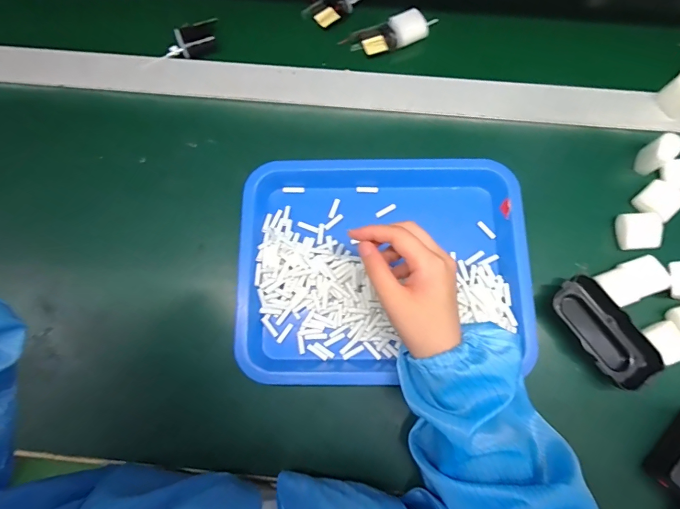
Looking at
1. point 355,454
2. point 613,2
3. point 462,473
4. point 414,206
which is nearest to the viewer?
point 462,473

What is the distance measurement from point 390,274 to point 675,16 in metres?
0.564

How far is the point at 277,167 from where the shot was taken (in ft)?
1.328

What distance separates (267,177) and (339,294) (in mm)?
146

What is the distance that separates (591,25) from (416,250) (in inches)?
20.15

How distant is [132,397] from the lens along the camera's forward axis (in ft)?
1.314

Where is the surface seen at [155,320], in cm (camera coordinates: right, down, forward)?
(-20.1, 7.2, 41.8)

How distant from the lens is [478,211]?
0.420 meters

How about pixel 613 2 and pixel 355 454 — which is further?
pixel 613 2

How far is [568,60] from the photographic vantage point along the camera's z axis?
58.6 centimetres

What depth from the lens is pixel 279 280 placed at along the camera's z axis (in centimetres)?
39.1

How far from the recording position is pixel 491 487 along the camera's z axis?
0.291 metres

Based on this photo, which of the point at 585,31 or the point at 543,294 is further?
the point at 585,31

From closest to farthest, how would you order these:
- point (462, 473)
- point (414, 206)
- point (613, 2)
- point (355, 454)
point (462, 473), point (355, 454), point (414, 206), point (613, 2)

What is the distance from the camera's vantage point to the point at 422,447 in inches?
13.57

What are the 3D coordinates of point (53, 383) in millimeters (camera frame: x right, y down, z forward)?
(-294, 133, 394)

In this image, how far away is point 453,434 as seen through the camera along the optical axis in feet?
0.917

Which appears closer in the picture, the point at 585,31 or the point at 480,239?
the point at 480,239

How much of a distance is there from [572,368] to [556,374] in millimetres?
18

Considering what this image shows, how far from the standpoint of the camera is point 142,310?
41.5cm

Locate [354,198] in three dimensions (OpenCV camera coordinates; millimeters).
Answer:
(16, -61, 423)

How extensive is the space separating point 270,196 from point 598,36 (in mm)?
534

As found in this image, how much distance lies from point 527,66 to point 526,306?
0.430 meters
